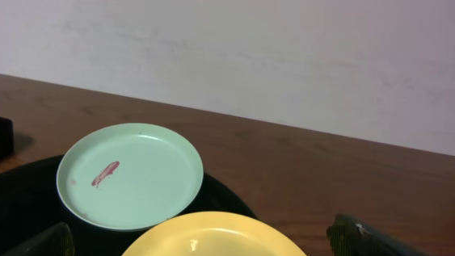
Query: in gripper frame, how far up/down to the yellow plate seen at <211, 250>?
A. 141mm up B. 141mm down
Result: B
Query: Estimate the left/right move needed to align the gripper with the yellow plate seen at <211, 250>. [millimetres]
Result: 17mm right
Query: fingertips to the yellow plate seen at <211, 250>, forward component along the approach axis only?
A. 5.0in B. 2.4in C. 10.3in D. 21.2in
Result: A
